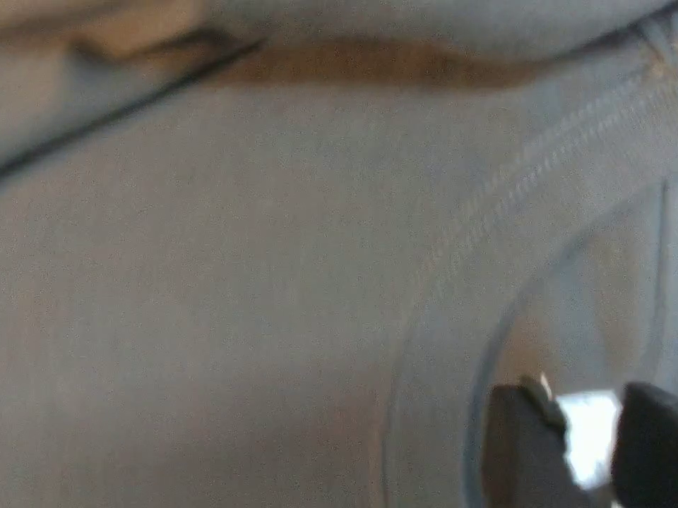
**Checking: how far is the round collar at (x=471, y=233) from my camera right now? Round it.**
17 cm

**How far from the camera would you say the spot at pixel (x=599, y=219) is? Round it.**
17 cm

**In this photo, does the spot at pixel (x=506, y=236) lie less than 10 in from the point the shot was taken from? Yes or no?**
yes

